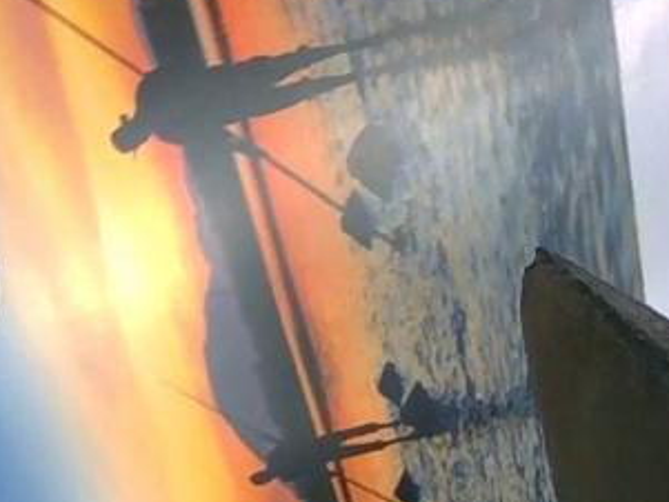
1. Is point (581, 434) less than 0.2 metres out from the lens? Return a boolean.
true
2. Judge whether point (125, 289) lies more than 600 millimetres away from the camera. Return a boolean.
false
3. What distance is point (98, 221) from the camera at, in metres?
roughly 0.252 metres
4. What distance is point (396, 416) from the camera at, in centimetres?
roughly 29.5 centimetres
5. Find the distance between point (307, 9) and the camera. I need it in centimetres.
roughly 23.2 centimetres
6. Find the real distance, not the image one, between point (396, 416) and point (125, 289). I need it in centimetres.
roughly 9.1 centimetres
